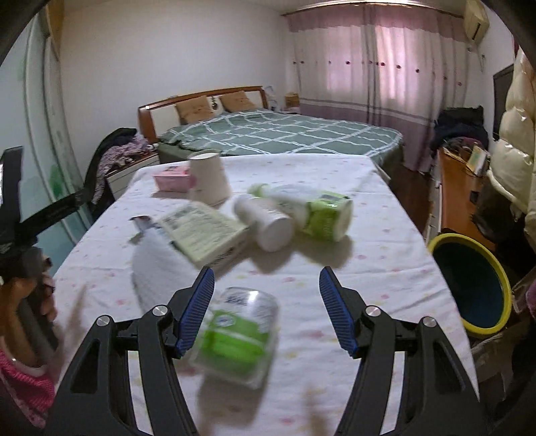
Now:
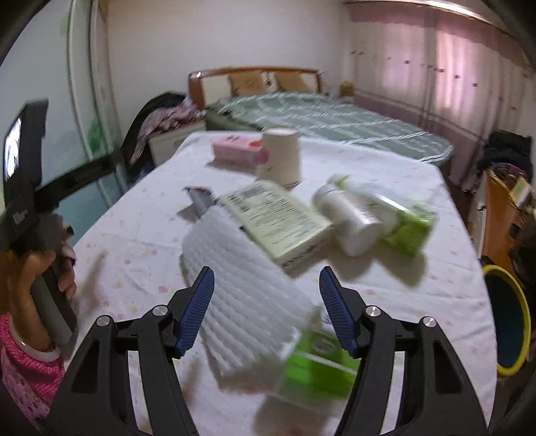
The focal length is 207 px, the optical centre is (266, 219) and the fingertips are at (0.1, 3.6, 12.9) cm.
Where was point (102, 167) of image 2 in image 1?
[67, 207]
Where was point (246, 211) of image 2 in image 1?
[176, 229]
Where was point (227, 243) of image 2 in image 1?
[158, 255]
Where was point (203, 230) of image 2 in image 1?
[143, 249]
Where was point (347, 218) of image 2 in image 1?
[257, 218]
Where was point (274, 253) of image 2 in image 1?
[195, 258]
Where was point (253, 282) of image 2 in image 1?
[178, 282]
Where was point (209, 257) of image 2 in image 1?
[150, 270]
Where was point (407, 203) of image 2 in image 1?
[319, 194]
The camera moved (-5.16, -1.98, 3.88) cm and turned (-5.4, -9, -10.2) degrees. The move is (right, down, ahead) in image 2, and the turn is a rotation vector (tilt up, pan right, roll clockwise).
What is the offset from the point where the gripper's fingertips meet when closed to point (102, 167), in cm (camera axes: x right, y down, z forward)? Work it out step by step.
Same point in image 1: (67, 207)
Lens distortion: too large to triangulate
Depth by eye ≈ 13.9 cm
Right of the camera ≈ -14.9 cm
Down from the camera ≈ -4.7 cm
Offset = (right, down, depth) - fingertips = (-14.9, -4.7, 13.9) - (0.1, 3.6, 12.9) = (-15.0, -8.3, 1.0) cm
Between the fingers? no
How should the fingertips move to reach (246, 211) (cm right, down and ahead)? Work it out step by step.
Same point in image 1: (176, 229)
Lens distortion: too large to triangulate
Depth by eye ≈ 22.0 cm
Right of the camera = (x - centre x) * depth / focal length = (246 - 266) * 22.0 / 207 = -2.1 cm
Down from the camera = (y - centre y) * depth / focal length = (211 - 219) * 22.0 / 207 = -0.9 cm
Offset = (right, down, depth) - fingertips = (-2.1, -0.9, 22.0) - (0.1, 3.6, 12.9) = (-2.2, -4.5, 9.1) cm
Between the fingers? no
